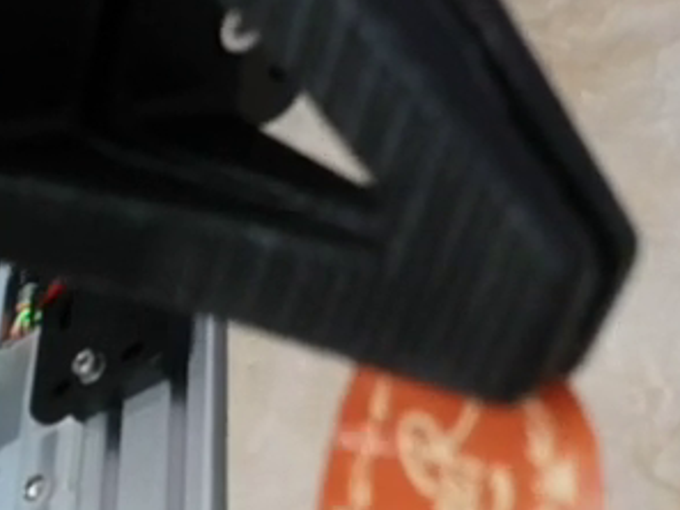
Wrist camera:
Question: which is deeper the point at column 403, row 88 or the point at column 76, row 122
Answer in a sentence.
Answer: My answer is the point at column 76, row 122.

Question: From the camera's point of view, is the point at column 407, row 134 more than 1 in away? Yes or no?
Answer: Yes

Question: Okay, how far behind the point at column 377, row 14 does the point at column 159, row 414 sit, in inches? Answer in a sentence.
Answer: The point at column 159, row 414 is 12.4 in farther back.

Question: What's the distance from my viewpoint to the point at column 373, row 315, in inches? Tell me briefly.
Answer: Around 3.4 in.

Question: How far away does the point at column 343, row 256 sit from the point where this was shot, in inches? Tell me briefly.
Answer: About 3.4 in.

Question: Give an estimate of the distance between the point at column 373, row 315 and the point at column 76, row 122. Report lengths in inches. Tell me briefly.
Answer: About 1.7 in.

